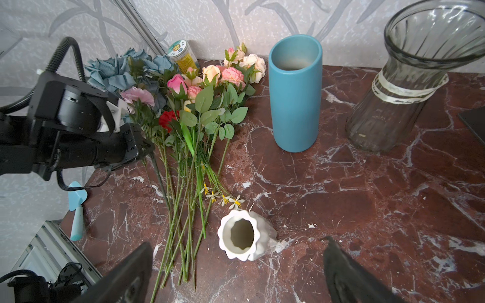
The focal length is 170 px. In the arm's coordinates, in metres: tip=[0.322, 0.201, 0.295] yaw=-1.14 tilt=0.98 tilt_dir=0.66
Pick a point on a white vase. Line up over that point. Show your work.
White vase: pixel (262, 246)
Going straight down, the gripper lands at: (283, 248)
Gap right in the picture ≈ -0.011 m
Gap up in the picture ≈ 0.003 m
Picture right, in the arm's axes = (cos(yaw), sin(yaw)) = (cos(-1.14), sin(-1.14)) = (0.418, -0.909)
Picture up, in the arm's axes = (-sin(yaw), cos(yaw)) = (0.909, 0.418)
Move = gap right × picture right + gap up × picture up = -0.011 × (0.418, -0.909) + 0.003 × (0.909, 0.418) = (-0.002, 0.011) m
Target = tip + move = (0.322, 0.201) + (-0.002, 0.011) = (0.320, 0.212) m
Distance to move = √((-0.002)² + 0.011²) = 0.011 m
Already lined up (within 0.02 m)? 0.011 < 0.02, so yes
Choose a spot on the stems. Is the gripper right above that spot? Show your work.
Stems: pixel (180, 183)
Going straight down, the gripper lands at: (283, 248)
Gap right in the picture ≈ -0.261 m
Gap up in the picture ≈ 0.146 m
Picture right, in the arm's axes = (cos(yaw), sin(yaw)) = (cos(-1.14), sin(-1.14)) = (0.418, -0.909)
Picture up, in the arm's axes = (-sin(yaw), cos(yaw)) = (0.909, 0.418)
Move = gap right × picture right + gap up × picture up = -0.261 × (0.418, -0.909) + 0.146 × (0.909, 0.418) = (0.024, 0.298) m
Target = tip + move = (0.322, 0.201) + (0.024, 0.298) = (0.346, 0.499) m
Distance to move = √(0.024² + 0.298²) = 0.299 m
Lined up (within 0.02 m)? 0.299 ≥ 0.02, so no
